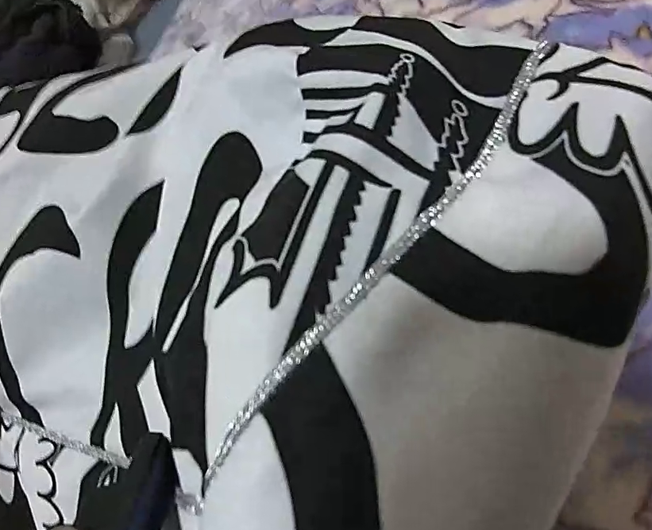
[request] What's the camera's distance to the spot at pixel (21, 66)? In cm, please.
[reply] 62.6 centimetres
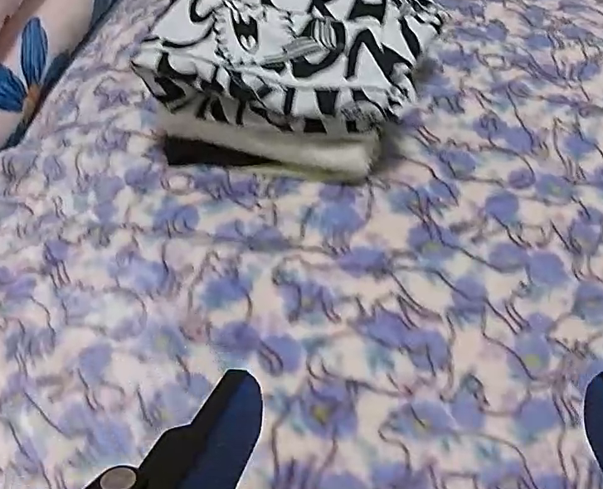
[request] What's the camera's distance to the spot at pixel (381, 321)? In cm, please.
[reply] 48.9 centimetres
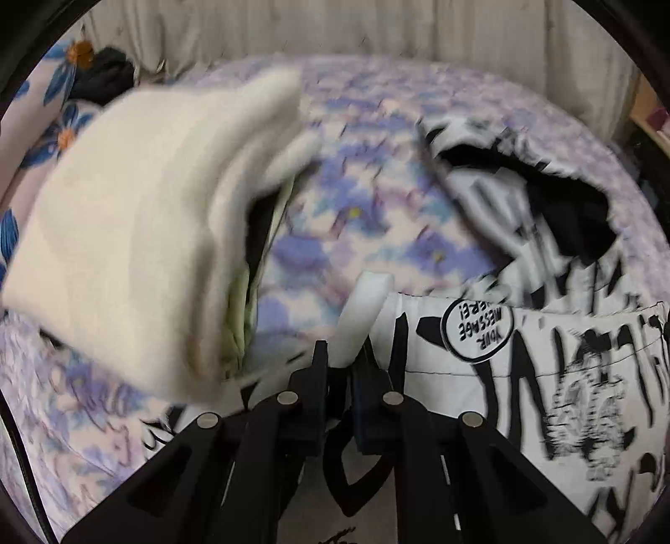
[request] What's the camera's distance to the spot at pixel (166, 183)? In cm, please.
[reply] 11.6 centimetres
